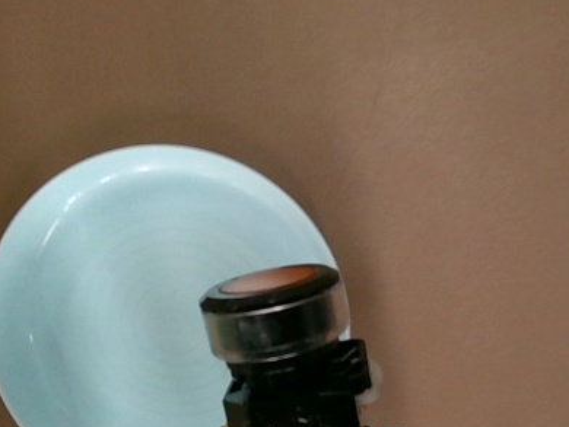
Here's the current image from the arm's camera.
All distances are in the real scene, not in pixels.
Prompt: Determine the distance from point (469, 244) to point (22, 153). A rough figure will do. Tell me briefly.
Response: Just about 24 centimeters.

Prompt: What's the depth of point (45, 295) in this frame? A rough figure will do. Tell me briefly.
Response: 31 centimeters from the camera.

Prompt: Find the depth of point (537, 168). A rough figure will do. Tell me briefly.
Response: Estimated at 28 centimeters.

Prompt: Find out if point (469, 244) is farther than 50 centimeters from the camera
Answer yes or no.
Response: no

